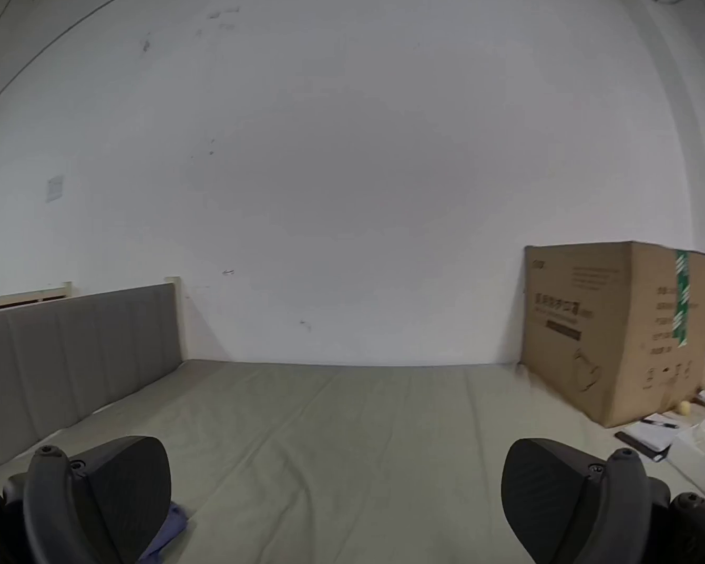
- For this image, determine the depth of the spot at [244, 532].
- 33.9 centimetres.
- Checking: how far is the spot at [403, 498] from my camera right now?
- 43.8 centimetres.
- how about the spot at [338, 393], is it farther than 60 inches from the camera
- No.
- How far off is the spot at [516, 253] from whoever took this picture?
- 112.9 centimetres.
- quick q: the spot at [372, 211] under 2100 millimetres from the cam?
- Yes.
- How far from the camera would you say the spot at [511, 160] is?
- 109.8 centimetres.
